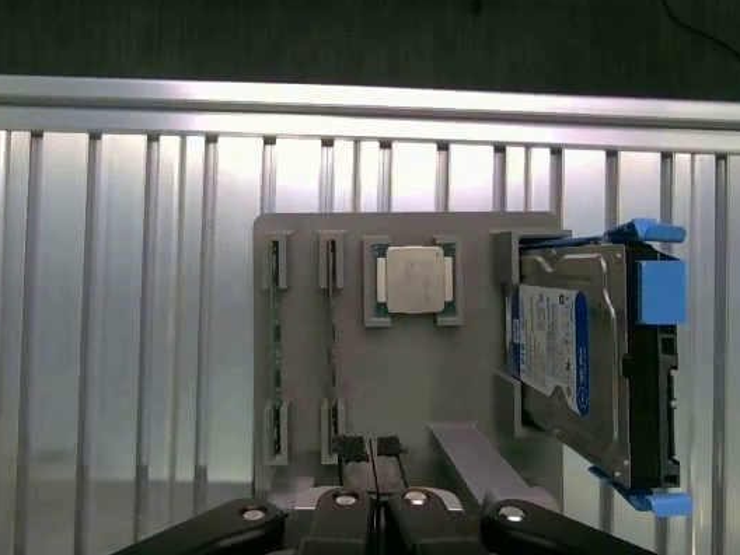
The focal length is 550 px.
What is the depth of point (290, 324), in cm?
36.7
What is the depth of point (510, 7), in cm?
126.1
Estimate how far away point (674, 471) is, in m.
0.224
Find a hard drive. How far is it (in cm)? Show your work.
Position in the image: (593, 331)
Opposite edges: (592, 463), (598, 243)
Size in pixels = √((598 − 592)² + (463 − 243)²) = 220 px
True size ≈ 10.1 cm
Distance = focal length × true size ÷ size in pixels = 550 × 10.1 ÷ 220 = 25.2 cm
